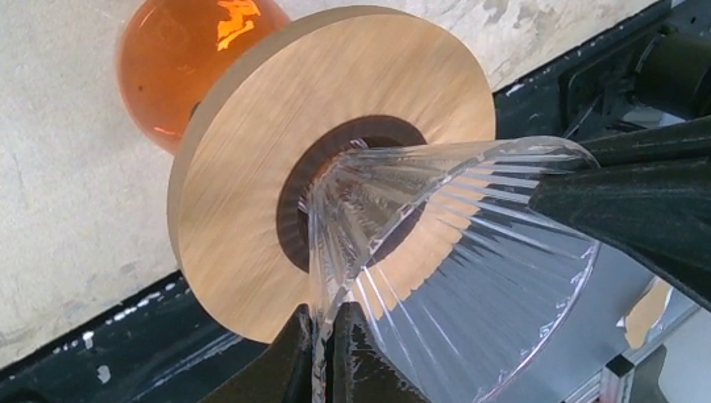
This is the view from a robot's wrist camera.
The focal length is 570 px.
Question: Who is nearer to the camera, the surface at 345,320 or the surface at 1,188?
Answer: the surface at 345,320

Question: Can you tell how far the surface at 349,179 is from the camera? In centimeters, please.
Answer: 16.1 cm

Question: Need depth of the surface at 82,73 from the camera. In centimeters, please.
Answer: 25.7 cm

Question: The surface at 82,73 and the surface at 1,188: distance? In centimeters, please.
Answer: 6.6 cm

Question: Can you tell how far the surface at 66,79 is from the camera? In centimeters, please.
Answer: 25.5 cm

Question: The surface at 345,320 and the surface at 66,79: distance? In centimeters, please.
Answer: 19.7 cm

